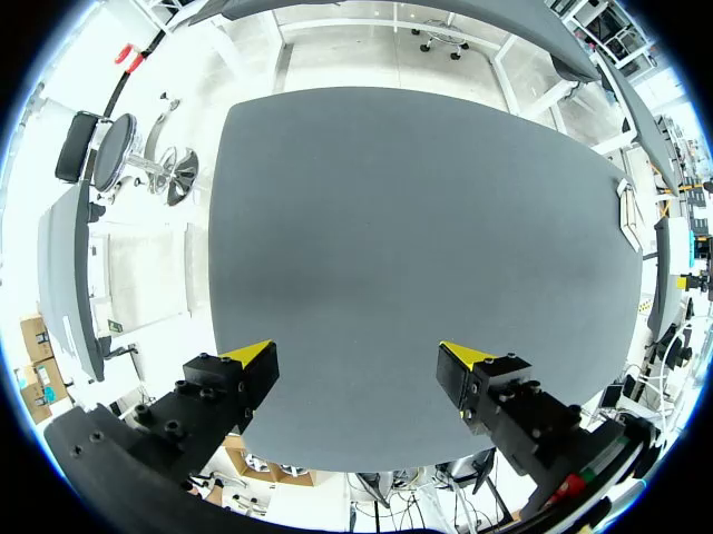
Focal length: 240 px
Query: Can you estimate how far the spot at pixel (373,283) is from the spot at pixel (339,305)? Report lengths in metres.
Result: 0.056
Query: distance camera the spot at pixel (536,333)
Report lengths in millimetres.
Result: 321
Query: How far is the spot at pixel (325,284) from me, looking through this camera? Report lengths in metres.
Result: 0.319
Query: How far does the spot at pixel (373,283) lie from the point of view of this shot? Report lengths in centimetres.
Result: 31.9
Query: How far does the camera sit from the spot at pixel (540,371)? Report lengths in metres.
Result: 0.324
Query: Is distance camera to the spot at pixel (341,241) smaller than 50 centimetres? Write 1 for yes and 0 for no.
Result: 1
